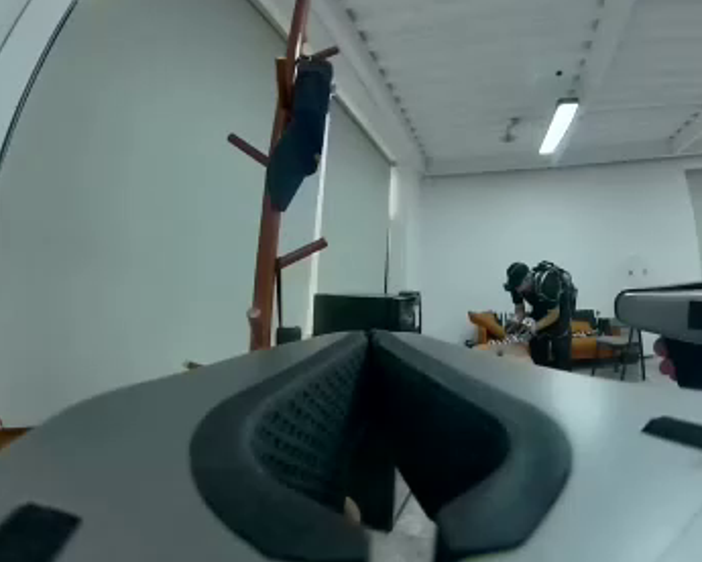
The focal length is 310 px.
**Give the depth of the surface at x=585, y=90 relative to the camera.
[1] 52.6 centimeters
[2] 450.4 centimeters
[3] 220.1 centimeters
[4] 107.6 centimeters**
[3] 220.1 centimeters

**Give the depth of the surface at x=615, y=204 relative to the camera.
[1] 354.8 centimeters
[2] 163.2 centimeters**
[1] 354.8 centimeters

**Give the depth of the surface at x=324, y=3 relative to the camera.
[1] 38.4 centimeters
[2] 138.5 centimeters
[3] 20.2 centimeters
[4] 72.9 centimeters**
[2] 138.5 centimeters

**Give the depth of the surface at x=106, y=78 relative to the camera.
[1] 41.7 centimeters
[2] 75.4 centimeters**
[2] 75.4 centimeters

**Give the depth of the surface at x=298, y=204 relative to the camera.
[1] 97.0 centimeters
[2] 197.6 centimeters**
[2] 197.6 centimeters

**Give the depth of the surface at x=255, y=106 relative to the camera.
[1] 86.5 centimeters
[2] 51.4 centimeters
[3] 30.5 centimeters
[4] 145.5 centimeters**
[4] 145.5 centimeters

